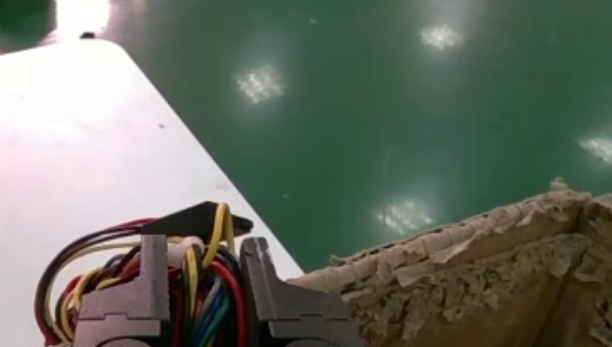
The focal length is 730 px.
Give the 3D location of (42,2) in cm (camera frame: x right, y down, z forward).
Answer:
(-90.7, -59.6, 247.9)

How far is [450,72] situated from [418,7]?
41.6cm

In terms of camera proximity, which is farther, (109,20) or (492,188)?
(109,20)

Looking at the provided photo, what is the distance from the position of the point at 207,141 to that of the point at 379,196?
1.527ft

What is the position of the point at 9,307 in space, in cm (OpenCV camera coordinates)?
(-21.4, 9.6, 49.5)

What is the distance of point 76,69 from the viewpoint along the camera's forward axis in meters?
0.768

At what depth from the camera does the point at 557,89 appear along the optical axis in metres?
2.282

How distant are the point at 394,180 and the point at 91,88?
122.6cm

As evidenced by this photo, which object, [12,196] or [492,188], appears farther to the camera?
[492,188]

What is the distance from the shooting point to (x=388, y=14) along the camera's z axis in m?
2.572

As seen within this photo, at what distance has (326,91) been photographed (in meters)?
2.175

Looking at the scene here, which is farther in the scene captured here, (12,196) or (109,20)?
(109,20)

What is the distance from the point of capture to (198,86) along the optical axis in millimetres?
2145

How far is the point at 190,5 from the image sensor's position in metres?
2.529

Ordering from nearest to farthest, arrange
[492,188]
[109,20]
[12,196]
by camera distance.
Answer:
[12,196], [492,188], [109,20]

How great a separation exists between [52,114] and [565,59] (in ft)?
6.598

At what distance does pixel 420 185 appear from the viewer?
187.8 cm

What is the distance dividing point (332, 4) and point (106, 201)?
2.102 m

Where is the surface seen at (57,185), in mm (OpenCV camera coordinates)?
(-214, 9, 611)

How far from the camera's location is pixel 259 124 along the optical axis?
79.51 inches

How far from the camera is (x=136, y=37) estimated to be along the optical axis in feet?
7.677

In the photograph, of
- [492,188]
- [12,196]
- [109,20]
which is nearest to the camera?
[12,196]

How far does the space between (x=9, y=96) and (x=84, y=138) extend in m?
0.116
